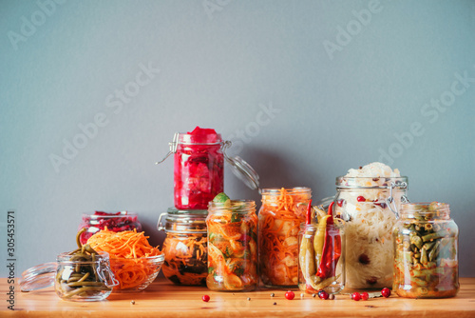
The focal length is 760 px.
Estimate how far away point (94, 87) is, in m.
1.25
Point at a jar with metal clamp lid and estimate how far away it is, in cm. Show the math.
Location: (203, 168)
Edge pixels: (156, 163), (250, 166)
Span in pixels = √((250 - 156)² + (166 - 163)²) = 94 px
True span ≈ 14.4 cm
Distance = focal length · true span / span in pixels = 760 · 14.4 / 94 = 116.4 cm
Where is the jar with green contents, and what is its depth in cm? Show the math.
Location: (426, 251)
Edge pixels: (425, 203), (427, 297)
Span in pixels = √((427 - 425)² + (297 - 203)²) = 94 px
True span ≈ 12.9 cm
Distance = focal length · true span / span in pixels = 760 · 12.9 / 94 = 104.3 cm
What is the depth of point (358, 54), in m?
1.24
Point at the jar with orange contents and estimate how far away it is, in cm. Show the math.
Location: (281, 234)
Edge pixels: (275, 287), (286, 188)
Span in pixels = √((286 - 275)² + (287 - 188)²) = 100 px
True span ≈ 14.6 cm
Distance = focal length · true span / span in pixels = 760 · 14.6 / 100 = 111.0 cm
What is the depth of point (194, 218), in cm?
114.4
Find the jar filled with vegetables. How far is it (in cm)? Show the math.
Location: (369, 223)
Edge pixels: (367, 288), (372, 163)
Span in pixels = √((372 - 367)² + (288 - 163)²) = 125 px
True span ≈ 18.3 cm
Distance = focal length · true span / span in pixels = 760 · 18.3 / 125 = 111.3 cm
